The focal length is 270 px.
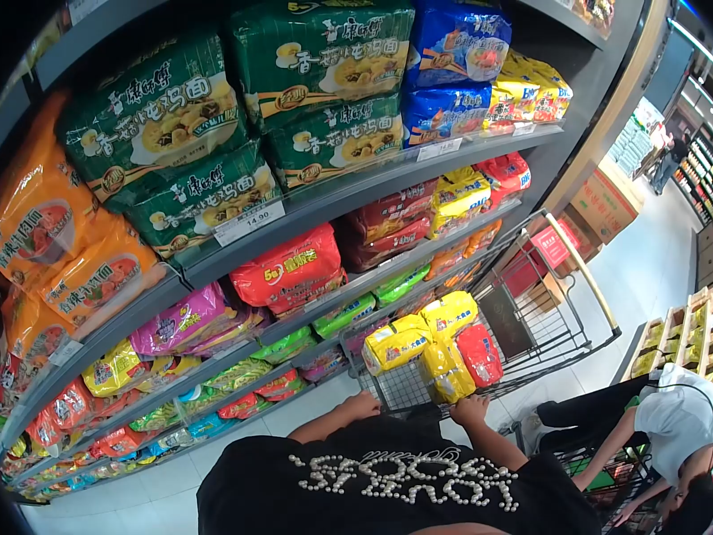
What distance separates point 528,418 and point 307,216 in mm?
1788

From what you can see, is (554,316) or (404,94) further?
(554,316)

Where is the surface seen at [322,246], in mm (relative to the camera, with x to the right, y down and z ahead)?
(-55, -35, 449)

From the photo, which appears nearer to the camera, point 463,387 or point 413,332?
point 463,387

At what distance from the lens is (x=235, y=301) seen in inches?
18.16

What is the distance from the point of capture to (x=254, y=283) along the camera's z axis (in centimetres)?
41.6

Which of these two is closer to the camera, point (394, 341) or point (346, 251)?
point (346, 251)

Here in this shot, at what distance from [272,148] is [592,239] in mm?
1997

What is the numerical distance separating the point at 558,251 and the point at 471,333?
85.5cm

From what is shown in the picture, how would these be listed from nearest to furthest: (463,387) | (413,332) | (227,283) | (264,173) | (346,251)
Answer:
1. (264,173)
2. (227,283)
3. (346,251)
4. (463,387)
5. (413,332)

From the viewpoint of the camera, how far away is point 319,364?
3.899 ft

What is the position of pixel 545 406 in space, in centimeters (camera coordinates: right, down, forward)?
(118.1, 85.4, 124.5)

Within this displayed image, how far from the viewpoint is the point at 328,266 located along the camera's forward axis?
1.583 ft

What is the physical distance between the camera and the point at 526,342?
2.785 feet

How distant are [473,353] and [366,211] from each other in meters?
0.723

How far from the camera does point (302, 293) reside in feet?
1.904

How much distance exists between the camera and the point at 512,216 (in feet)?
3.309

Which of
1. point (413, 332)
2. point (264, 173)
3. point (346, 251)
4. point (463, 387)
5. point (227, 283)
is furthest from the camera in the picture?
point (413, 332)

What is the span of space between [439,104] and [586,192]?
4.963 ft

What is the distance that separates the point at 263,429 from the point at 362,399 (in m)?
1.005

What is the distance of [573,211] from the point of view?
4.496 feet

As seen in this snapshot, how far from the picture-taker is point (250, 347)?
2.165 feet

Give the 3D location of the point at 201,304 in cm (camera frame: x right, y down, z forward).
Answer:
(-24.3, 5.2, 37.5)
